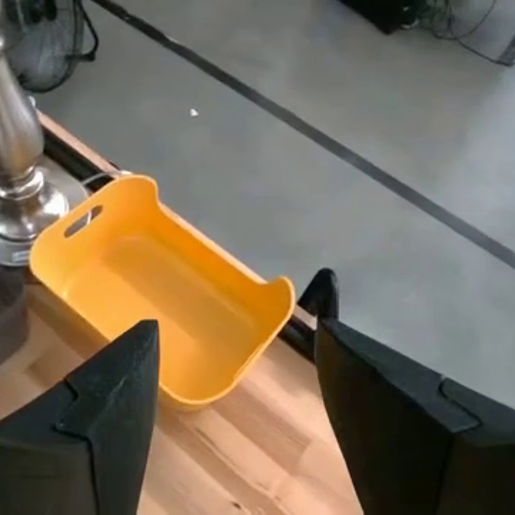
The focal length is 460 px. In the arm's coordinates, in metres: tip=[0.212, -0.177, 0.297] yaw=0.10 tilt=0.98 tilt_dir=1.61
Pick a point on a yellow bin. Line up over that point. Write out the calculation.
Yellow bin: at (129, 265)
Where the gripper would land: (178, 508)
Gap right in the image ≈ -0.058 m
Gap up in the image ≈ 0.218 m
Image right, in the arm's axes = (cos(yaw), sin(yaw)) = (cos(0.10), sin(0.10)) = (0.995, 0.100)
Image up, in the arm's axes = (-sin(yaw), cos(yaw)) = (-0.100, 0.995)
Move = gap right · image right + gap up · image up = -0.058 · (0.995, 0.100) + 0.218 · (-0.100, 0.995) = (-0.080, 0.211) m
New position = tip + move = (0.212, -0.177) + (-0.080, 0.211) = (0.132, 0.034) m
Distance to move = √((-0.080)² + 0.211²) = 0.226 m
Lined up to begin with (within 0.02 m)? 0.226 ≥ 0.02, so no
